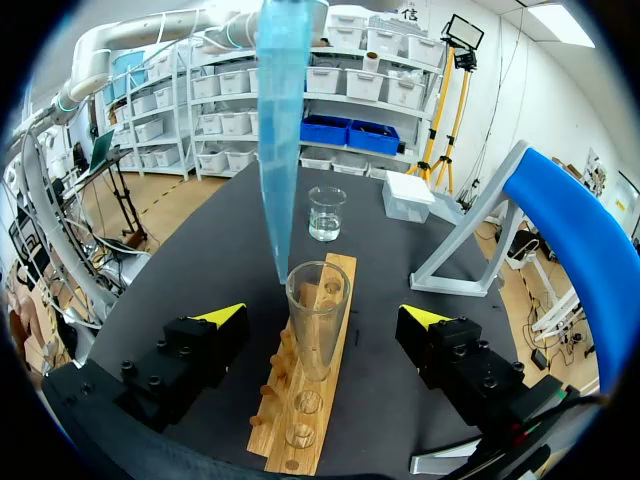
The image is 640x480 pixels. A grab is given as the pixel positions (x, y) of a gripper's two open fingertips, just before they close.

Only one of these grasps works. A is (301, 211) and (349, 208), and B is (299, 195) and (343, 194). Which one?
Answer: A

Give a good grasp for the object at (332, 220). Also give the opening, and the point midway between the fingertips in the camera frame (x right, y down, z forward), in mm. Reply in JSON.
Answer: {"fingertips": [[302, 207], [349, 212]], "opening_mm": 85, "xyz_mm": [3, -43, 376]}

